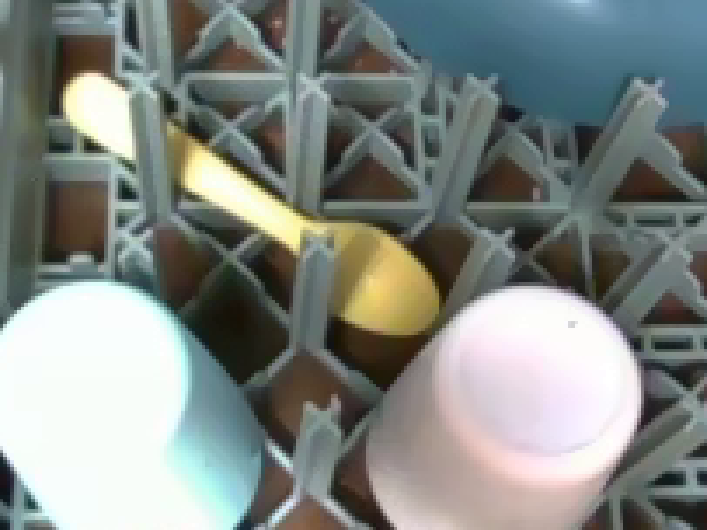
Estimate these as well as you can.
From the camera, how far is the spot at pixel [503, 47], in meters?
It's 0.383 m away.

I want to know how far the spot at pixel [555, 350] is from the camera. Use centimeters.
30.2 cm from the camera.

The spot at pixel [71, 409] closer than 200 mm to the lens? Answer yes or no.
no

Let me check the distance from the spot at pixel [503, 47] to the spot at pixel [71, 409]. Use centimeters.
My estimate is 18.8 cm.

